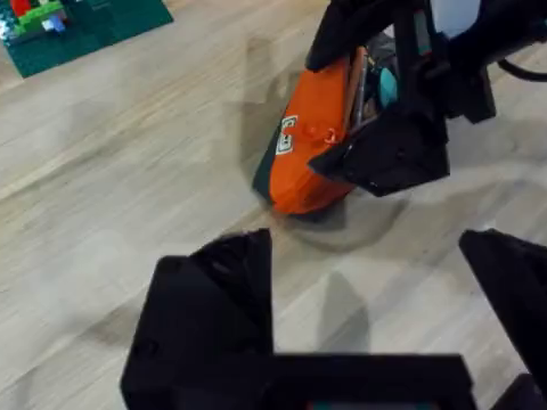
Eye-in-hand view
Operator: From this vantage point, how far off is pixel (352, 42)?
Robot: roughly 0.316 metres
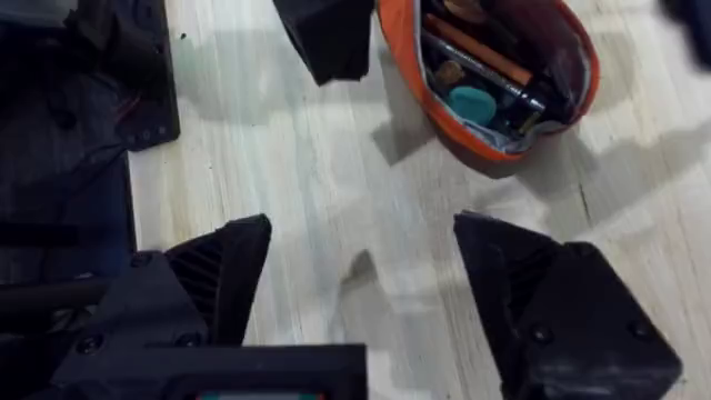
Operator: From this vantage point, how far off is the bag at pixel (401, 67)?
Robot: roughly 0.322 metres
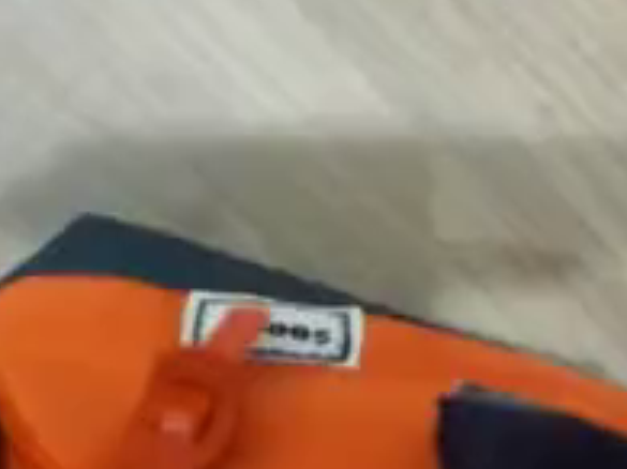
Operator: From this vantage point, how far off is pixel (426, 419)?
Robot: roughly 0.215 metres
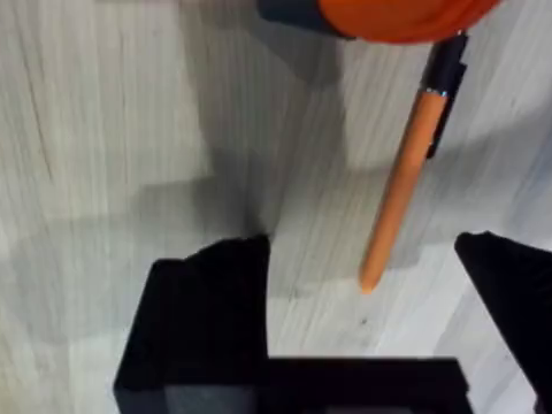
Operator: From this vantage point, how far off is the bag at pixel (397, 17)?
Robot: roughly 0.114 metres
